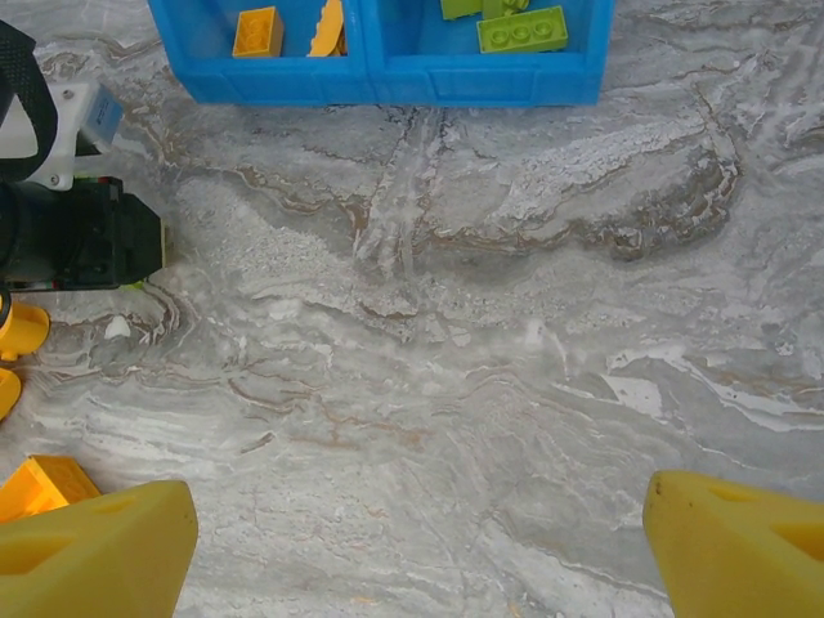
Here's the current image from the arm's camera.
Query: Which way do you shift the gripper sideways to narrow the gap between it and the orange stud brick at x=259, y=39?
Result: left
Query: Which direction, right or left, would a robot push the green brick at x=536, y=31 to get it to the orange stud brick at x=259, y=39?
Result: left
